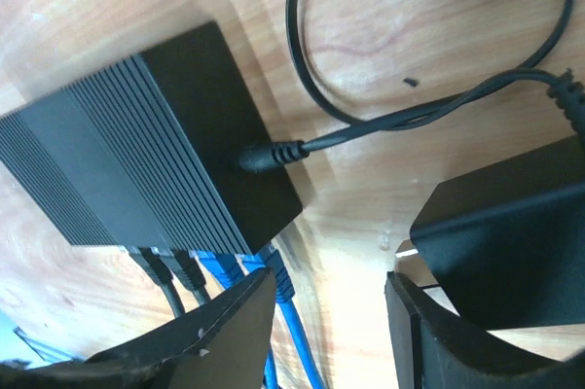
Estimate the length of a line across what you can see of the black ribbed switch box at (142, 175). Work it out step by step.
Actual span ≈ 6.4 cm
Edges: (95, 73), (176, 248)
Apparent span = √((176 - 95)² + (248 - 73)²) = 193 px
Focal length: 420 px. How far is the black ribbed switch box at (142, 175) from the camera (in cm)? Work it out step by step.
Distance = focal length × actual span / apparent span = 420 × 6.4 / 193 = 13.9 cm
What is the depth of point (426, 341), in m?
0.091
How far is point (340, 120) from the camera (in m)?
0.118
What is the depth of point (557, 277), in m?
0.087
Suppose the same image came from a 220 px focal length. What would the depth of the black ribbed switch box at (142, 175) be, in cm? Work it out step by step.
Distance = focal length × actual span / apparent span = 220 × 6.4 / 193 = 7.3 cm
